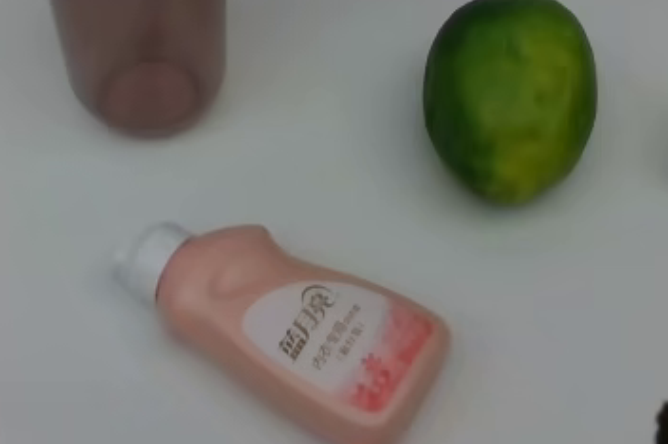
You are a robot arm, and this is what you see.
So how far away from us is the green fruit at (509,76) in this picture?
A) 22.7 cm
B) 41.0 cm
B
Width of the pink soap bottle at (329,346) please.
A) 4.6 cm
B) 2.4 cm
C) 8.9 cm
A
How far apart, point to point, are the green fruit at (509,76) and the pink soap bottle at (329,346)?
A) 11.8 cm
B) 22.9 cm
A
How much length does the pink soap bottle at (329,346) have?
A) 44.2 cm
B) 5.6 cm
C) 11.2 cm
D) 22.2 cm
C
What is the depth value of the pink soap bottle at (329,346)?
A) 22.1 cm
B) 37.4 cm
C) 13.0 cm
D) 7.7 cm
B
